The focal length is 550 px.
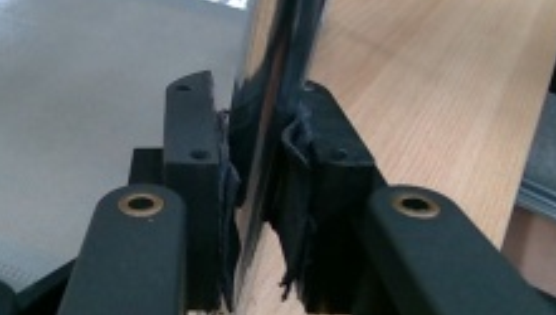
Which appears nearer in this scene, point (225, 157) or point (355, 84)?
point (225, 157)

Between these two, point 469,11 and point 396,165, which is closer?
point 396,165

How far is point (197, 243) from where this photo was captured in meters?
0.082

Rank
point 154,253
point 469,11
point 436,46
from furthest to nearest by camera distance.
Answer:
point 469,11, point 436,46, point 154,253

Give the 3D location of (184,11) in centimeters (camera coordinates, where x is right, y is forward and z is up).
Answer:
(-5.7, 32.6, 8.9)

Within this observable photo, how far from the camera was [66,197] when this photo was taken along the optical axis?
0.648ft

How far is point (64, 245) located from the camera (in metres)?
0.182

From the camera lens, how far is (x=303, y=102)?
3.87 inches

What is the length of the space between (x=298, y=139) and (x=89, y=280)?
0.143 feet

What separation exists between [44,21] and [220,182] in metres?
0.247

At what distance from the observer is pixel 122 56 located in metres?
0.274

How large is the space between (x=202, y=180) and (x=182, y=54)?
221 millimetres

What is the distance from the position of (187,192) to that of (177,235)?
13mm

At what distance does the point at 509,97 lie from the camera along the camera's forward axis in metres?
0.322

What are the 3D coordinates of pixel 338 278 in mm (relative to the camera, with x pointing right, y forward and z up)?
(9, 88, -18)

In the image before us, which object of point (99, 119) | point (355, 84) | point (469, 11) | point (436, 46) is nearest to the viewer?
point (99, 119)

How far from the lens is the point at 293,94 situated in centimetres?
8.9

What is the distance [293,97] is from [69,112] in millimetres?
173

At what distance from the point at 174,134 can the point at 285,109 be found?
0.018 m

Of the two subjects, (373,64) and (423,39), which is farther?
(423,39)

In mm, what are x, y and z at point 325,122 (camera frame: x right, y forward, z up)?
(7, 92, 6)

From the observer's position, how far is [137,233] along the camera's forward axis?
6.8 centimetres

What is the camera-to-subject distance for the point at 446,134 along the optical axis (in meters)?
0.282
